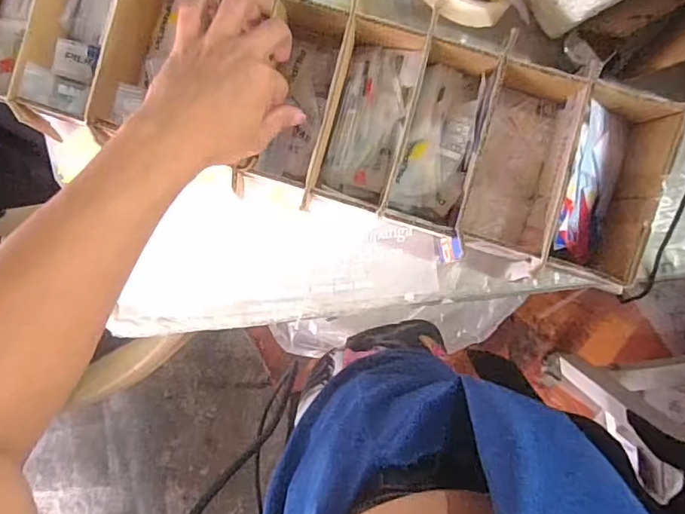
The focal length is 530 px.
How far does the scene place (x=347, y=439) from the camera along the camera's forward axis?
1.459 ft

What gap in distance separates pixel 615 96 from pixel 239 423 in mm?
1167

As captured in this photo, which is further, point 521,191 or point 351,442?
point 521,191

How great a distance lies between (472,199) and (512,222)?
43 millimetres

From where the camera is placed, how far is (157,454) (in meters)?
1.38

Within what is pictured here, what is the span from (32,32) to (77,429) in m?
1.24

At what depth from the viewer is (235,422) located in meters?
1.35

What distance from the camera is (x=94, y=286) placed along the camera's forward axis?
294mm

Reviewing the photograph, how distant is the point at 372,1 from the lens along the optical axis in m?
0.49

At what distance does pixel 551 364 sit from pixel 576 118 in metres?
0.97

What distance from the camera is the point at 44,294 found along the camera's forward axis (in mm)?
276

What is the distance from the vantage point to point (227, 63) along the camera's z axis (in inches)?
13.84

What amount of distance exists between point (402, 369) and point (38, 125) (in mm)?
400

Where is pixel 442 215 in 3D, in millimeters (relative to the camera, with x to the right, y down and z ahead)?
(87, -38, 468)

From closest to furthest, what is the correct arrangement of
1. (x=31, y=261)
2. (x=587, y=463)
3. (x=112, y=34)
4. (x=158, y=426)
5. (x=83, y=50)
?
(x=31, y=261)
(x=587, y=463)
(x=112, y=34)
(x=83, y=50)
(x=158, y=426)

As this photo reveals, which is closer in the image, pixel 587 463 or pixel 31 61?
pixel 587 463

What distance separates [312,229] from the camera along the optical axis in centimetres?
51.2

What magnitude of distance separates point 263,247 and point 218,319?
82mm

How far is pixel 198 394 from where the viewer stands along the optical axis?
4.455ft

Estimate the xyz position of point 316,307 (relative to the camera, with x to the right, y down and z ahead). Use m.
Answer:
(-0.026, 0.047, 0.516)

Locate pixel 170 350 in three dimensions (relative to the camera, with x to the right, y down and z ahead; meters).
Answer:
(-0.296, 0.157, 0.915)

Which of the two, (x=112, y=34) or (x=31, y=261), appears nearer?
(x=31, y=261)

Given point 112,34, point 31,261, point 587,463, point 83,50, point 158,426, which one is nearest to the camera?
point 31,261
